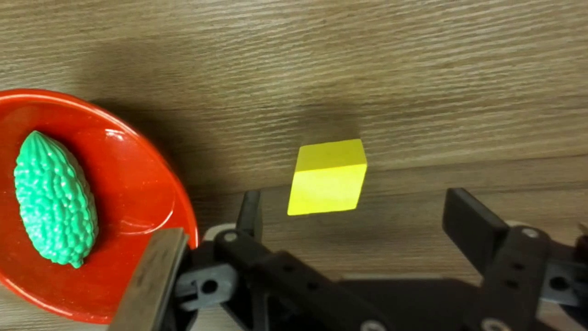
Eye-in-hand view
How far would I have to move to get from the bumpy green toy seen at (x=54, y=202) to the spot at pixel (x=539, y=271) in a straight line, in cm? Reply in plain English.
A straight line from the bumpy green toy seen at (x=54, y=202) to the spot at pixel (x=539, y=271) would be 24.7 cm long.

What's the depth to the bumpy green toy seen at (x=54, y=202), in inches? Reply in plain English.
Measured from the camera, the bumpy green toy seen at (x=54, y=202) is 8.3 in away.

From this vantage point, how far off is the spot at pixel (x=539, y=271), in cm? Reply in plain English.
Along the camera's viewing axis, the spot at pixel (x=539, y=271) is 9.0 cm out.

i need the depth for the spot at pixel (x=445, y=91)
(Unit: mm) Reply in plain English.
Measured from the camera, the spot at pixel (x=445, y=91) is 194 mm away.

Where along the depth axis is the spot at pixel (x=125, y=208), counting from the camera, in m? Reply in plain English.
The camera sees the spot at pixel (x=125, y=208) at a depth of 0.249 m.

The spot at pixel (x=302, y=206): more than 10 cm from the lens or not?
Yes.

